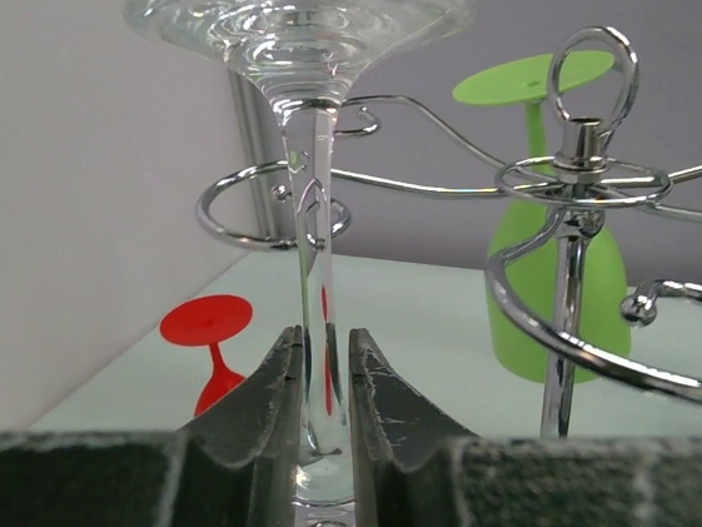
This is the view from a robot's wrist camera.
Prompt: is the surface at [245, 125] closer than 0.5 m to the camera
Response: no

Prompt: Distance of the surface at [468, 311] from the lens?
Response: About 70.1 cm from the camera.

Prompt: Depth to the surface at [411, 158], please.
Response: Maybe 80.9 cm.

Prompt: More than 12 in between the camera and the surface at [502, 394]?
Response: yes

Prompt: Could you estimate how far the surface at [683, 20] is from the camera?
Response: Approximately 60.4 cm.

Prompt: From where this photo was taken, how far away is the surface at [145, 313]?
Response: About 73.0 cm.

